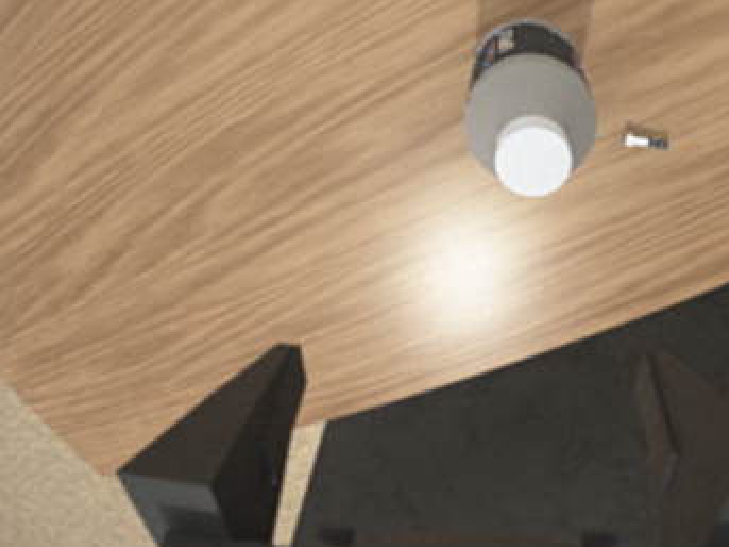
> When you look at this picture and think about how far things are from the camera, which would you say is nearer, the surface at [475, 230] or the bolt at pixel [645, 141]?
bolt at pixel [645, 141]
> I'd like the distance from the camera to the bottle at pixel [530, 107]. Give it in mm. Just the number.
250
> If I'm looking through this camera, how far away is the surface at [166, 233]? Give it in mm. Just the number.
464
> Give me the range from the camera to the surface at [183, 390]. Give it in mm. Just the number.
567
